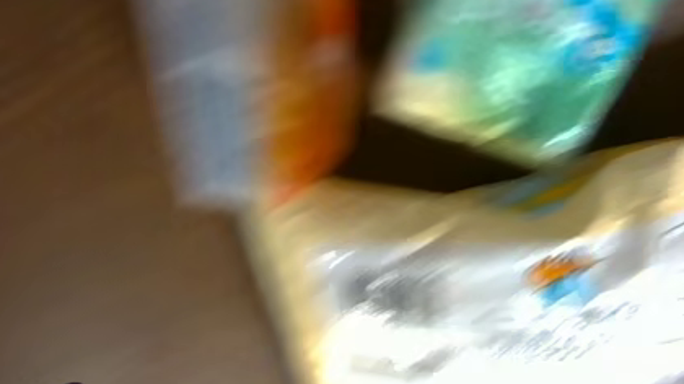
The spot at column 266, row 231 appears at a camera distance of 15.1 cm.
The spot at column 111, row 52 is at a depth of 16.9 cm.
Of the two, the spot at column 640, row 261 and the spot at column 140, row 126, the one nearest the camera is the spot at column 640, row 261.
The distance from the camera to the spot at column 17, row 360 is 22.9 cm.
